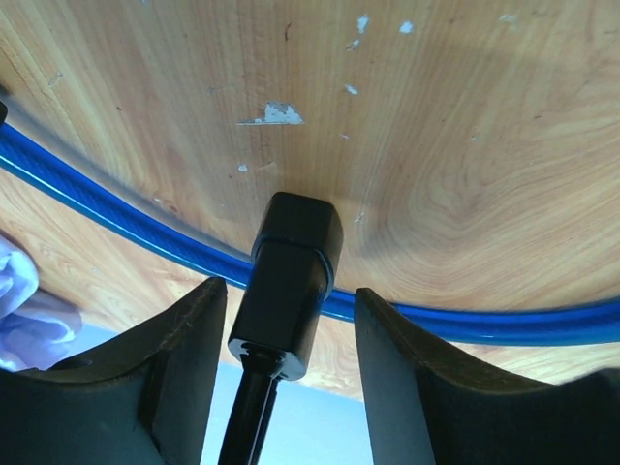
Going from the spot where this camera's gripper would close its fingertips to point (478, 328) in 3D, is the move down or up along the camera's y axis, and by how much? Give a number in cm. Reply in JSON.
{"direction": "down", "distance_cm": 2.0}

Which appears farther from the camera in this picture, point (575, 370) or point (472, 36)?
point (575, 370)

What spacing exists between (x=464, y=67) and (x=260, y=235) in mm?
71

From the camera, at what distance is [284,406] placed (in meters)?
0.53

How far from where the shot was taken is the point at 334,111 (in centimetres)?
9.6

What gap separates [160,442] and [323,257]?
65 mm

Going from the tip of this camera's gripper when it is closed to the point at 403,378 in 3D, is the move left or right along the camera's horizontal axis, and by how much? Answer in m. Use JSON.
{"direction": "right", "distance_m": 0.026}

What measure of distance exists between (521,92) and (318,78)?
39 millimetres

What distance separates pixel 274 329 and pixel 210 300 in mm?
23

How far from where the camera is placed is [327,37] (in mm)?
79

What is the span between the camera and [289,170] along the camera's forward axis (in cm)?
12.1

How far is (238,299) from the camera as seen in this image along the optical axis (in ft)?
0.82

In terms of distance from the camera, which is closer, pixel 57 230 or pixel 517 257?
pixel 517 257

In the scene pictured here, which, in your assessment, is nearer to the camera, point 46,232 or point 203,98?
point 203,98

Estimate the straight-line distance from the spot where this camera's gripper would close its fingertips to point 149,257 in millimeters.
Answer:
110

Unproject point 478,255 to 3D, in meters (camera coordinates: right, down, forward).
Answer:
(0.054, 0.007, 0.137)

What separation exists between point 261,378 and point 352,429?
474mm

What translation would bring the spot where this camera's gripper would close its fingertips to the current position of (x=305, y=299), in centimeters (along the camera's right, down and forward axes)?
(0.6, -0.2, -3.5)

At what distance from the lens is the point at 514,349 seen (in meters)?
0.21

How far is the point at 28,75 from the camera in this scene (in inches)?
4.31

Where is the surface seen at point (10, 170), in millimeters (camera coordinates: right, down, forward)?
(-94, -20, 126)

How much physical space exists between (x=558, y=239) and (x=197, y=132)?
104 millimetres

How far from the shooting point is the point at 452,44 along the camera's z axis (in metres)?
0.07

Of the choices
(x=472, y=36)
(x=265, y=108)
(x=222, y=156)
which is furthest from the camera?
(x=222, y=156)

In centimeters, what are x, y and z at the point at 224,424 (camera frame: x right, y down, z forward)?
(-10.9, 24.3, 51.9)

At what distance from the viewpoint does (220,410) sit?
525 mm

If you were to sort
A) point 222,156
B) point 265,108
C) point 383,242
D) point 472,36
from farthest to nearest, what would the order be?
1. point 383,242
2. point 222,156
3. point 265,108
4. point 472,36
